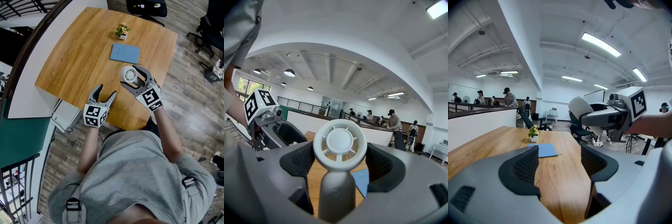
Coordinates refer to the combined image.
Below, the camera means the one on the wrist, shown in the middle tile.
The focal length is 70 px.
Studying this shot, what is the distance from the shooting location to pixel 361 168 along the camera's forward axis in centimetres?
39.3

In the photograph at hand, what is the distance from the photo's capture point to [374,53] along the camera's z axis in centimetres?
89.2

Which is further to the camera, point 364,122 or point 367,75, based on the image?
point 367,75

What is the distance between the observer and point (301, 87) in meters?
5.959

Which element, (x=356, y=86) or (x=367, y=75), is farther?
(x=356, y=86)

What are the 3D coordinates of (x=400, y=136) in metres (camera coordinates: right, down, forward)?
(1.259, 0.488, 0.933)

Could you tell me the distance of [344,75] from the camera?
454.9 centimetres

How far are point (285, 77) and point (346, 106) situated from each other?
23.175 feet

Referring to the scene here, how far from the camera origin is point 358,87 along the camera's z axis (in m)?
5.530

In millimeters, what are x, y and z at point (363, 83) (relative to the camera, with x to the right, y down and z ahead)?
(2143, -2249, 4727)

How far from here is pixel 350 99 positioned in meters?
6.287

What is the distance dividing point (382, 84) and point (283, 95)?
346.88 inches

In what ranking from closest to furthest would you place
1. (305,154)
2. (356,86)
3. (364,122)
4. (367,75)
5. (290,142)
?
(305,154), (290,142), (364,122), (367,75), (356,86)

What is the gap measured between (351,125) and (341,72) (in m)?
5.037

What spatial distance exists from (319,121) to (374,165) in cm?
86.9

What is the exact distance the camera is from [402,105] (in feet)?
11.586

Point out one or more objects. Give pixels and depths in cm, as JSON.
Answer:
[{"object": "white fan", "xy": [339, 142], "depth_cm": 7.3}]

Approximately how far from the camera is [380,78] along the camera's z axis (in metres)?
2.930
